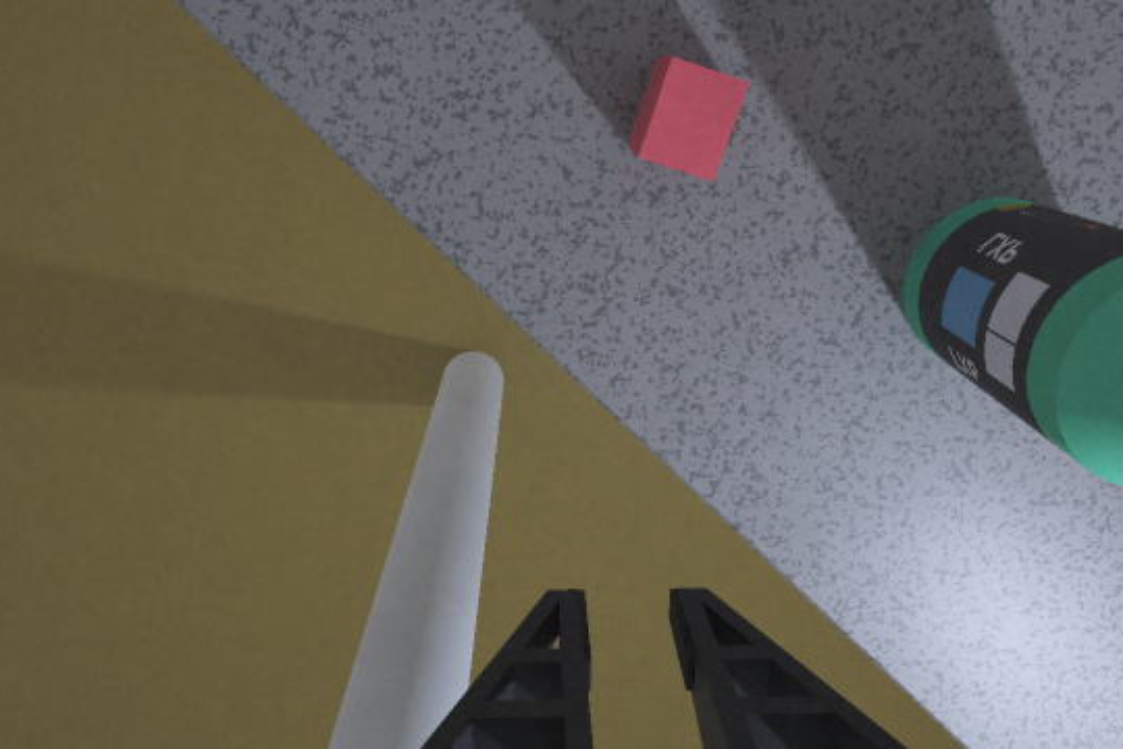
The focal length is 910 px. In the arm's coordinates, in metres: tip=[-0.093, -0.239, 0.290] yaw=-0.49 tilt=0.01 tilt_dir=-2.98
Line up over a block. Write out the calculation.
Block: at (687, 117)
Where the gripper would land: (571, 249)
Gap right in the picture ≈ 0.037 m
Gap up in the picture ≈ 0.052 m
Picture right, in the arm's axes = (cos(yaw), sin(yaw)) = (cos(-0.49), sin(-0.49)) = (0.882, -0.471)
Picture up, in the arm's axes = (-sin(yaw), cos(yaw)) = (0.471, 0.882)
Move = gap right × picture right + gap up × picture up = 0.037 × (0.882, -0.471) + 0.052 × (0.471, 0.882) = (0.057, 0.028) m
Goal = tip + move = (-0.093, -0.239) + (0.057, 0.028) = (-0.036, -0.211) m
Distance to move = √(0.057² + 0.028²) = 0.064 m
Lined up before the move (within 0.02 m)? 0.064 ≥ 0.02, so no
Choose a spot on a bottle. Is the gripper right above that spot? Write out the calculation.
Bottle: at (1078, 333)
Where the gripper would land: (571, 249)
Gap right in the picture ≈ 0.134 m
Gap up in the picture ≈ -0.001 m
Picture right, in the arm's axes = (cos(yaw), sin(yaw)) = (cos(-0.49), sin(-0.49)) = (0.882, -0.471)
Picture up, in the arm's axes = (-sin(yaw), cos(yaw)) = (0.471, 0.882)
Move = gap right × picture right + gap up × picture up = 0.134 × (0.882, -0.471) + (-0.001) × (0.471, 0.882) = (0.118, -0.064) m
Goal = tip + move = (-0.093, -0.239) + (0.118, -0.064) = (0.025, -0.303) m
Distance to move = √(0.118² + (-0.064)²) = 0.134 m
Lined up (within 0.02 m)? 0.134 ≥ 0.02, so no
